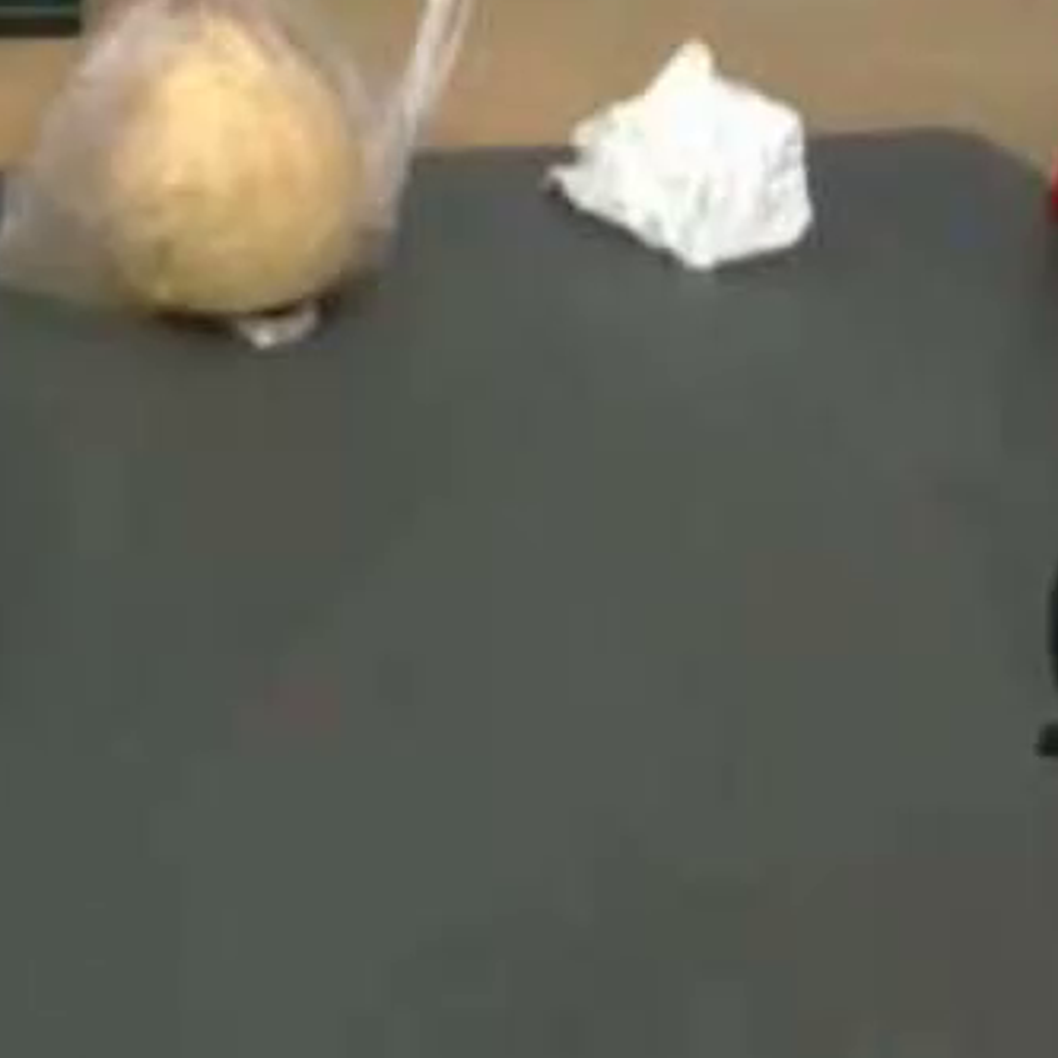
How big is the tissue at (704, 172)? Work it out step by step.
Actual size ~ 6.9 cm
Endpoints: (613, 105), (797, 241)
Size in pixels = sqrt((797 - 613)**2 + (241 - 105)**2) = 229 px
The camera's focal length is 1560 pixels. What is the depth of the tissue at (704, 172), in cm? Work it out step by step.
Depth = focal length * actual size / size in pixels = 1560 * 6.9 / 229 = 47.0 cm
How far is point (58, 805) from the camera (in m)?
0.276
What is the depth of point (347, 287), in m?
0.457
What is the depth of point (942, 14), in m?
0.786
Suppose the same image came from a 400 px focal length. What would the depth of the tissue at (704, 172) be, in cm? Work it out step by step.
Depth = focal length * actual size / size in pixels = 400 * 6.9 / 229 = 12.1 cm
